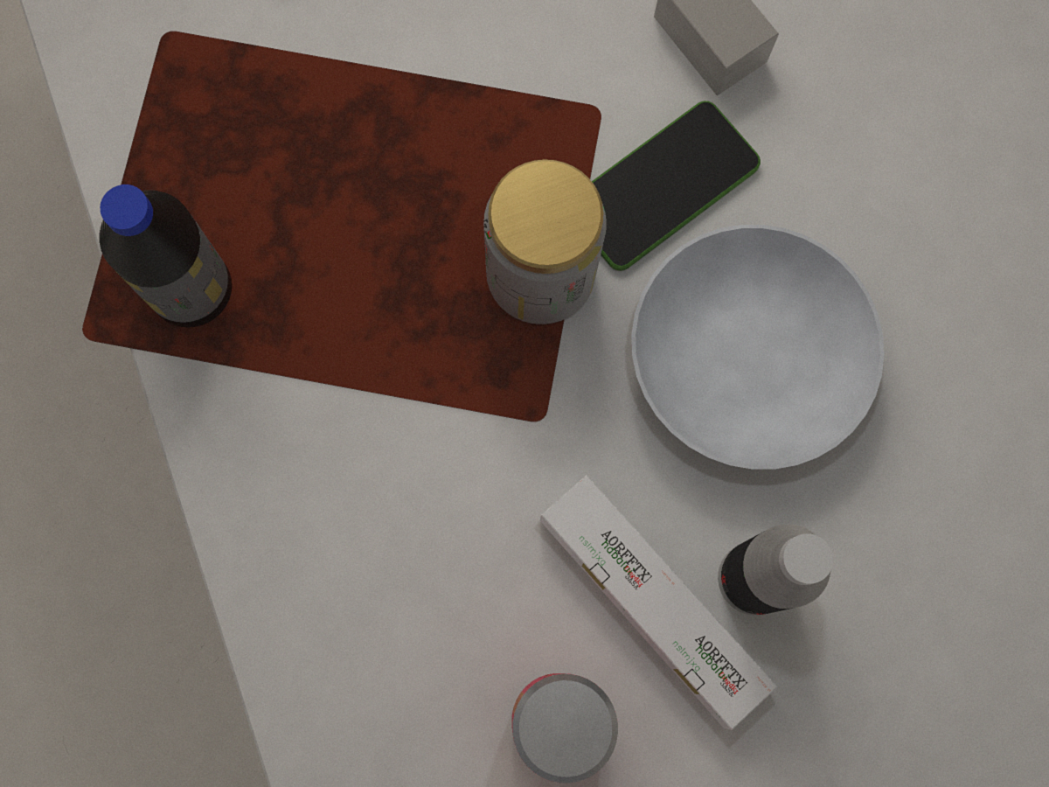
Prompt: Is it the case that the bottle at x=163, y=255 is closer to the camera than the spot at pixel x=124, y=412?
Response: Yes

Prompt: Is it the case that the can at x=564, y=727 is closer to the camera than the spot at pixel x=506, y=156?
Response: Yes

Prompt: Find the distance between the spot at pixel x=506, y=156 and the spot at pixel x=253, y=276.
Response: 0.219 metres

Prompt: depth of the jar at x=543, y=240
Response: 0.834 metres

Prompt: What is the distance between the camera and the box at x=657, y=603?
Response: 0.880 metres

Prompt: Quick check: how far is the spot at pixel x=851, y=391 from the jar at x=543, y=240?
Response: 0.266 metres

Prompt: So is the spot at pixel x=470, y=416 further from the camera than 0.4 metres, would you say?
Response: Yes

